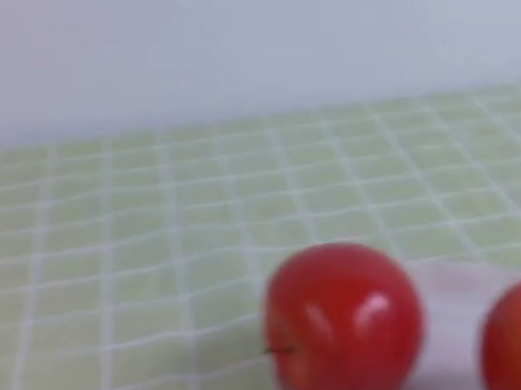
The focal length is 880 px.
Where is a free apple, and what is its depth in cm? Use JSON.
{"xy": [342, 310], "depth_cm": 40.0}
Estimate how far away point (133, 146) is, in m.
0.755
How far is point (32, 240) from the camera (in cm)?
62.1
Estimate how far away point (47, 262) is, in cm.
59.3
